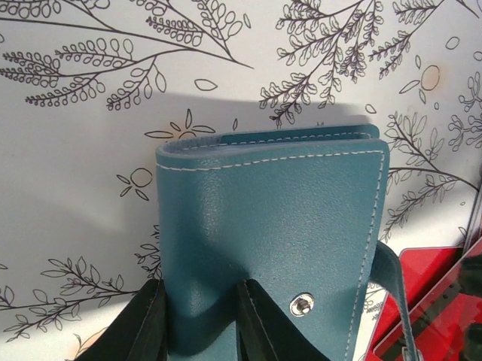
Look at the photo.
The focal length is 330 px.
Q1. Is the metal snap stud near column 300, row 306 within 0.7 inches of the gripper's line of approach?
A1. No

